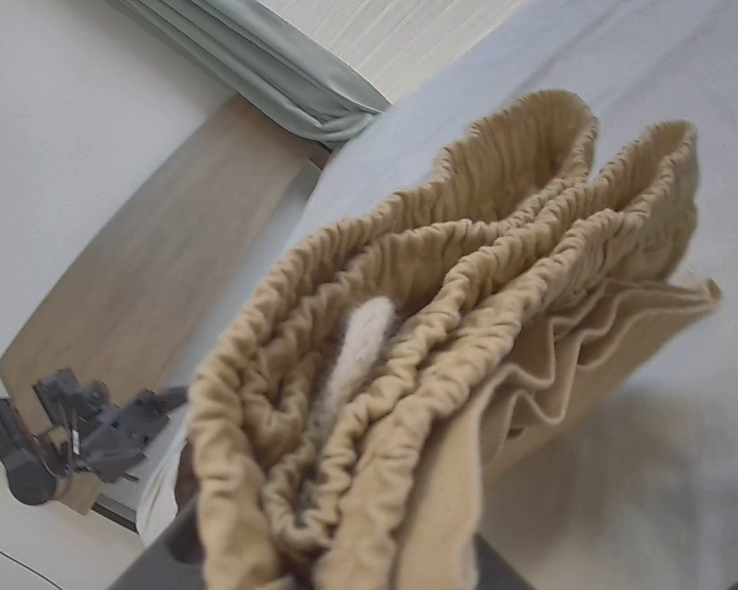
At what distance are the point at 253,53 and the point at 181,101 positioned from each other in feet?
1.070

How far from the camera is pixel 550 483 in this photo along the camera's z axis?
8.37 inches

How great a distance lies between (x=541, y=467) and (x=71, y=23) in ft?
5.888

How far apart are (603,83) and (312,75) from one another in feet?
3.354

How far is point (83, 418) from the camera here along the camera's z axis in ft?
0.986

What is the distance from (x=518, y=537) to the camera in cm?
20.8

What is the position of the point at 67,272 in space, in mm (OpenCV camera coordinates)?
(-805, -38, 762)

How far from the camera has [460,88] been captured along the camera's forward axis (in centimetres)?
75.7

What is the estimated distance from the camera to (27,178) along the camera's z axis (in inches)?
28.81

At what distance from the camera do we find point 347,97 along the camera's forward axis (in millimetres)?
1178

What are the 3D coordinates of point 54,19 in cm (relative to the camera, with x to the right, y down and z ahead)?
(-118.9, -103.4, 79.1)

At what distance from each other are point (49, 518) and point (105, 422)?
2.416ft

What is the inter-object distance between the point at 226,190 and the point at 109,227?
0.401m

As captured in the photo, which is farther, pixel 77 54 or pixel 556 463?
pixel 77 54

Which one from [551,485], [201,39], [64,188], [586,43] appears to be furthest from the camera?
[201,39]

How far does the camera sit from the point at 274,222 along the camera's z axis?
1.197 m

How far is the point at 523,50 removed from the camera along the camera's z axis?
61.0 centimetres

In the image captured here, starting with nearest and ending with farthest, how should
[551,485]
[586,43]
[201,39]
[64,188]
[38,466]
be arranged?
[551,485]
[38,466]
[586,43]
[64,188]
[201,39]

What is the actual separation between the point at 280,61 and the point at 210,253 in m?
0.727

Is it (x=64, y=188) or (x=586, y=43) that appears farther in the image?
(x=64, y=188)

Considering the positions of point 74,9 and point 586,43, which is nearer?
point 586,43

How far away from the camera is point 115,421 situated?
31.4cm

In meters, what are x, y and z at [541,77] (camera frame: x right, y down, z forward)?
(0.291, -0.338, 0.493)
